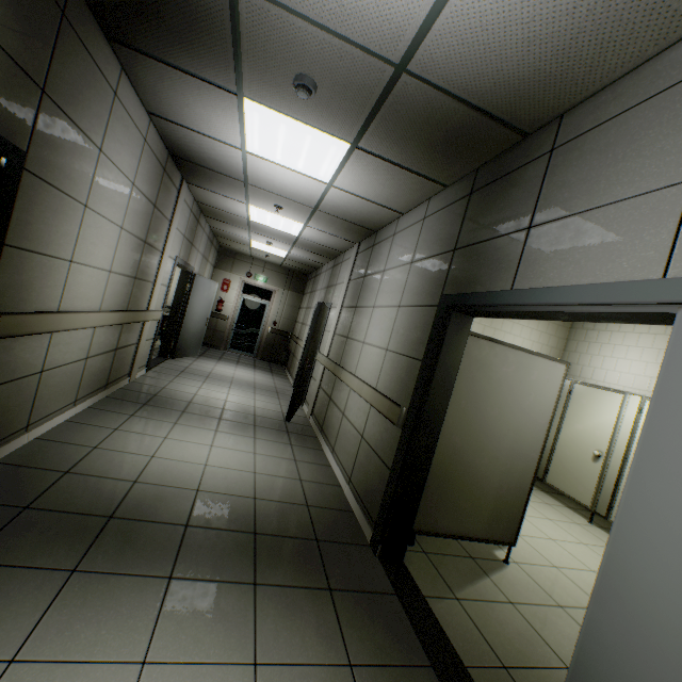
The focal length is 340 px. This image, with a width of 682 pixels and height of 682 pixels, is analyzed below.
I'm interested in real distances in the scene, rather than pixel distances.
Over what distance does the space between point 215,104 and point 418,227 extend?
7.38 ft

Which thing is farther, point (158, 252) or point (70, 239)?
point (158, 252)

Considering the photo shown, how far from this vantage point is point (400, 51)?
6.37ft

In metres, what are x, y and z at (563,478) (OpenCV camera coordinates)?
(3.54, 2.20, 5.43)

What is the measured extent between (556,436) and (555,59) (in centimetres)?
562

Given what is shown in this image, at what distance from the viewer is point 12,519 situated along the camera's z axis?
2.10 meters

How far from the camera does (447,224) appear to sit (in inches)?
123

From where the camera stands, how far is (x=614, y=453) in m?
4.82

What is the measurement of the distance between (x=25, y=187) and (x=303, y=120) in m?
2.03

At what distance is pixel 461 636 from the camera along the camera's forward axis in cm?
218

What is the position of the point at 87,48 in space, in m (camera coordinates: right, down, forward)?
(-1.78, -2.05, 2.39)

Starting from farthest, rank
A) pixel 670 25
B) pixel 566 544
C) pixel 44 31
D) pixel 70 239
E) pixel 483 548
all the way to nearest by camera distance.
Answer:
pixel 566 544
pixel 483 548
pixel 70 239
pixel 44 31
pixel 670 25

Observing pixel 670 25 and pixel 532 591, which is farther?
pixel 532 591

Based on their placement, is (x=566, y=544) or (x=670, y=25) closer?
(x=670, y=25)

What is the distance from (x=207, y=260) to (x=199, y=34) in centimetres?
768

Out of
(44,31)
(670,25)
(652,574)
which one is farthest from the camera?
(44,31)

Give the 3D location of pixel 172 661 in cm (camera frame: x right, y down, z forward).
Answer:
(-77, 147, 156)

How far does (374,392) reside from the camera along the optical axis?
141 inches

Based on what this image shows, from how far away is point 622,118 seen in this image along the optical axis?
1677 mm

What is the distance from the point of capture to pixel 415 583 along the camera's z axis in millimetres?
2520

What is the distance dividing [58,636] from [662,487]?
8.10 ft

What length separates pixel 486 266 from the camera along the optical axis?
240cm

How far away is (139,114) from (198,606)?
4.17 metres
